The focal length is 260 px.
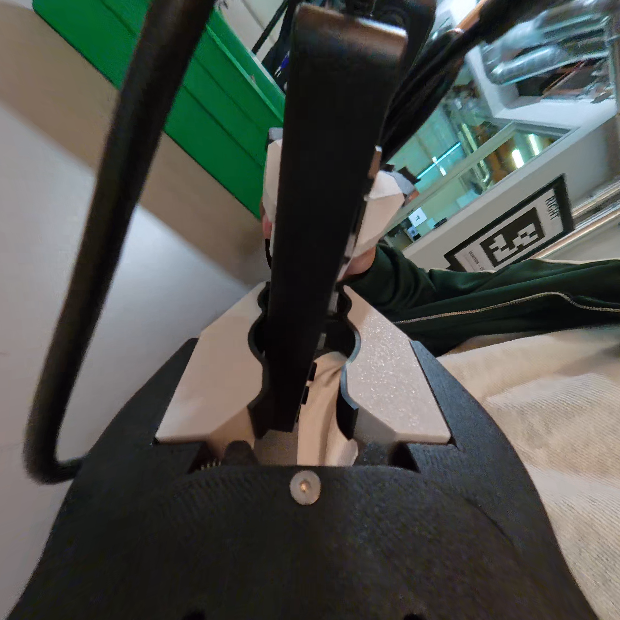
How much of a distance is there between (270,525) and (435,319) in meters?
0.35

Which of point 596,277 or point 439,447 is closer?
point 439,447

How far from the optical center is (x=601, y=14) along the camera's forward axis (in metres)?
1.67

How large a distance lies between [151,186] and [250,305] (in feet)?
0.60

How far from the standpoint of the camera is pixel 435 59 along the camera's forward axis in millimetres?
68

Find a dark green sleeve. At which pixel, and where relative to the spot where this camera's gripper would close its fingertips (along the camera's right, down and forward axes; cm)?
(470, 302), offset (20.9, 0.4, 18.7)

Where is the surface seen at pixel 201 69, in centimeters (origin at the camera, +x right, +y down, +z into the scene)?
(-10.1, -22.3, 24.2)

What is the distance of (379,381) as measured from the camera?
0.253ft

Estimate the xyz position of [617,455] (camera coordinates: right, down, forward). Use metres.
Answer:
(0.219, 0.103, 0.185)

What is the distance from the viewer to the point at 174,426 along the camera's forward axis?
0.07 metres

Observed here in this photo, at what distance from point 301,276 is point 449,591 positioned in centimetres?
7.1

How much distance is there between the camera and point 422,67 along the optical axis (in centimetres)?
7.3

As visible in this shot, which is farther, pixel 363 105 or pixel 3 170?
pixel 3 170

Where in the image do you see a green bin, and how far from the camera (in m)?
(208, 110), 0.263 m

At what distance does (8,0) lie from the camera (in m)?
0.21

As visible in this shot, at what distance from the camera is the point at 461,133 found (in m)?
4.75

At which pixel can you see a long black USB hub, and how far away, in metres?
(328, 168), 0.062 metres

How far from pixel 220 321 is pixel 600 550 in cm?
26.5

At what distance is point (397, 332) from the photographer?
97 mm

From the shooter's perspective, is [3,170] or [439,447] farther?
[3,170]
